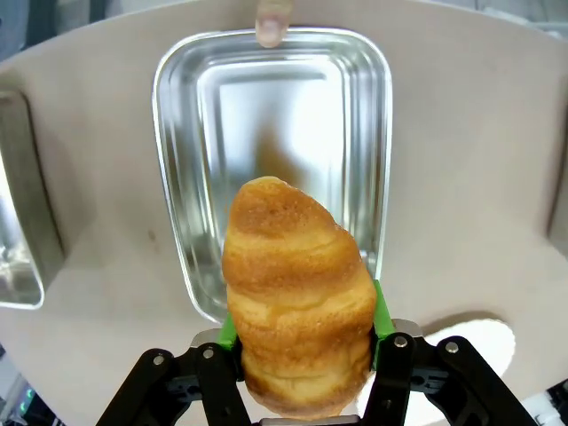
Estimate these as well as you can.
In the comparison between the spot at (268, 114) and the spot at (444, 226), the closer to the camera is the spot at (268, 114).
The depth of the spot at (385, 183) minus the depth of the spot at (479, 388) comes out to 11 cm.
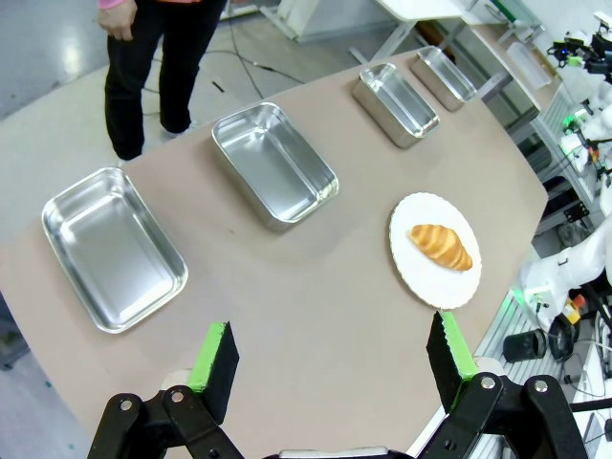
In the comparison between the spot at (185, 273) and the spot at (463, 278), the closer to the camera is the spot at (185, 273).
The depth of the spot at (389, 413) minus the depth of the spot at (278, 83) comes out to -136 cm.
